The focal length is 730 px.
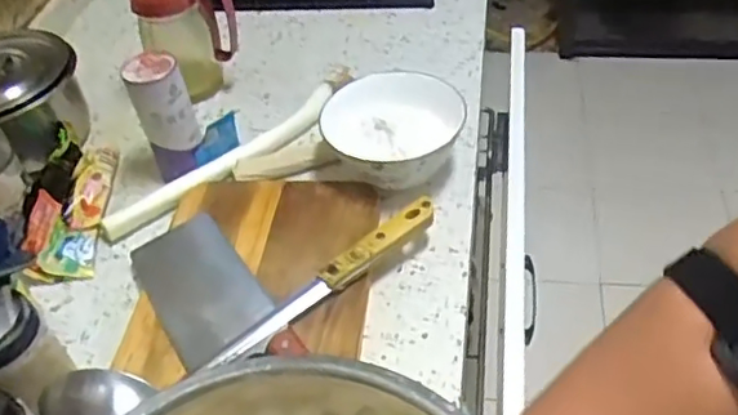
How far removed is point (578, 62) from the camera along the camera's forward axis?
241.6 cm

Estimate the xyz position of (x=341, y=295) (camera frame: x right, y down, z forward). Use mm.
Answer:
(-24, 77, 636)

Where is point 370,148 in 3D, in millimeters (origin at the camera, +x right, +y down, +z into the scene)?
(2, -58, 719)

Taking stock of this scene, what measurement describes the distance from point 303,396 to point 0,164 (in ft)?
1.35

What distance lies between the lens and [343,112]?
0.74 m

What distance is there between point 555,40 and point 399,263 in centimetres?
196.0

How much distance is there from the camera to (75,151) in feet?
2.66

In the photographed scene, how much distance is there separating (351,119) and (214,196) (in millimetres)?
159

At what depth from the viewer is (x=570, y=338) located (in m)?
1.69

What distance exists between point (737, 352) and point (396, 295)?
37.8 centimetres

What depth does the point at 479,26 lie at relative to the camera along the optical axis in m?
0.94

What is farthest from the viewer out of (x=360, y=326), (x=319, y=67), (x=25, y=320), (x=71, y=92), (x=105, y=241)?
(x=319, y=67)

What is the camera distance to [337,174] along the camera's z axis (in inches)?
30.63

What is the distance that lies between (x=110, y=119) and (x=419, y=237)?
0.43 m

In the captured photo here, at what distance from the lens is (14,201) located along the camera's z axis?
0.70 metres

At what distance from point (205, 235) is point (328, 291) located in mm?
171

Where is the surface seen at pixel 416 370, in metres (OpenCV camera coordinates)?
(0.038, 0.132, 0.590)

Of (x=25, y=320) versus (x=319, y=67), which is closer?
(x=25, y=320)

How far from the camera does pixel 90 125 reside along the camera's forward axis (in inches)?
34.56

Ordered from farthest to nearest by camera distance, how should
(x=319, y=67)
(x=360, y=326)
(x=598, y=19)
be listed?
1. (x=598, y=19)
2. (x=319, y=67)
3. (x=360, y=326)

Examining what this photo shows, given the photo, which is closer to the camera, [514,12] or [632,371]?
[632,371]

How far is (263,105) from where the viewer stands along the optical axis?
86.2 cm

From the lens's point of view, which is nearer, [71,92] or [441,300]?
[441,300]
